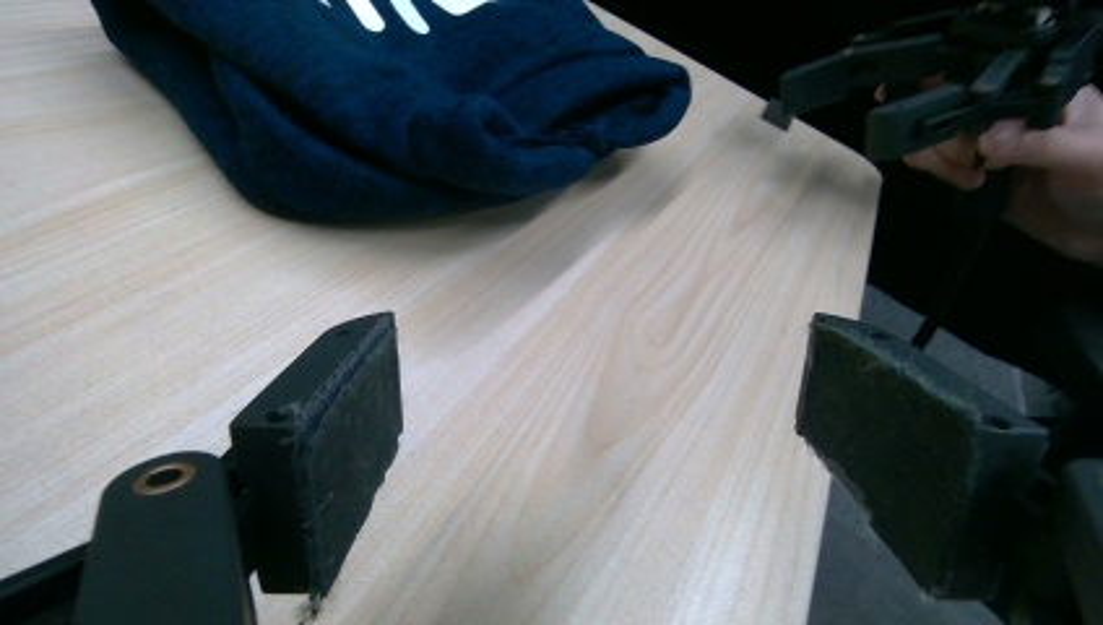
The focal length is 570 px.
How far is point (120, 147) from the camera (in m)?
0.18
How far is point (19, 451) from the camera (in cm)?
11.4
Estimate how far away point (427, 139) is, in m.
0.16
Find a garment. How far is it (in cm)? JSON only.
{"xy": [373, 110], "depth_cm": 16.7}
